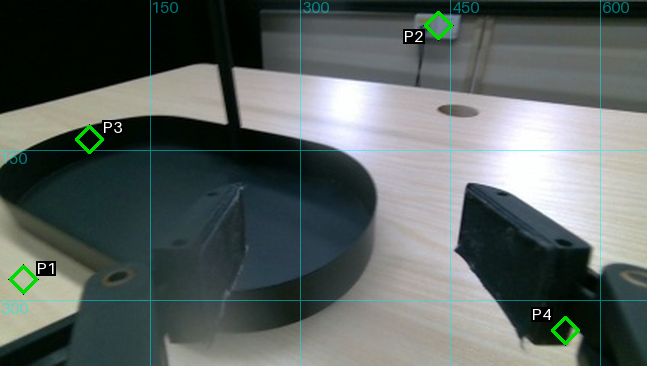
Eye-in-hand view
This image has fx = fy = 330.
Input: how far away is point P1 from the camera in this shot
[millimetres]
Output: 188 millimeters
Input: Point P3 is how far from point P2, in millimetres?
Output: 1271 millimeters
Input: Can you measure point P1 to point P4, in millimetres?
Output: 252 millimeters
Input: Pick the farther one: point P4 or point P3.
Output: point P3
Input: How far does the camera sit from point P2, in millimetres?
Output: 1248 millimeters
